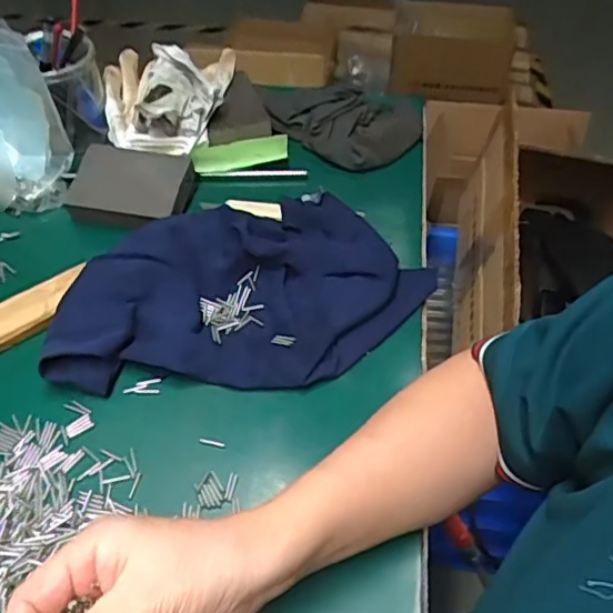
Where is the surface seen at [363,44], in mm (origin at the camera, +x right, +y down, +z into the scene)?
(217, -993, 2340)

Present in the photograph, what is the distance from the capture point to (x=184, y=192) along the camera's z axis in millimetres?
558

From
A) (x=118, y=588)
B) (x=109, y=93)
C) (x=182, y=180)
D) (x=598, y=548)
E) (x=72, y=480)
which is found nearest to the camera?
(x=598, y=548)

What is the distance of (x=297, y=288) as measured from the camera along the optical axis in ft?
1.570

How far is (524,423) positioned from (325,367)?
16.2cm

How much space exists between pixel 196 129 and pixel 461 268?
400mm

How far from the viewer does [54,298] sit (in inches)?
18.72

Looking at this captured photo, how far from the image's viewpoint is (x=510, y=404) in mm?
334

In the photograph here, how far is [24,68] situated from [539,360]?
18.36 inches

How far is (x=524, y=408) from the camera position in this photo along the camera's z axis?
315 mm

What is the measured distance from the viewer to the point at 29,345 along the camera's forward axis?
1.521 feet

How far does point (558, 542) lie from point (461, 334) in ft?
1.619

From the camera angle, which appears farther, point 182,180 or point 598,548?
point 182,180

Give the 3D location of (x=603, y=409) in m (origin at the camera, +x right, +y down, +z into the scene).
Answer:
(0.125, 0.043, 0.259)

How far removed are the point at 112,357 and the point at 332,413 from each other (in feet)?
0.532

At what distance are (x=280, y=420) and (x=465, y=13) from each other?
1371mm

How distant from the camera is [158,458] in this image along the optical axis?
0.409m

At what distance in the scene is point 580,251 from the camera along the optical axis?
791 millimetres

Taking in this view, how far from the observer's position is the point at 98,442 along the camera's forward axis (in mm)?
414

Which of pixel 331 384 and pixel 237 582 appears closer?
pixel 237 582

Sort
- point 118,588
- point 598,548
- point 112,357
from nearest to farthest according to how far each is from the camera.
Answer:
point 598,548
point 118,588
point 112,357

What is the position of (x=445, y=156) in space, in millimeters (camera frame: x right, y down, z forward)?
(260, -280, 1148)

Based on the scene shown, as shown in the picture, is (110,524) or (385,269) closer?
(110,524)
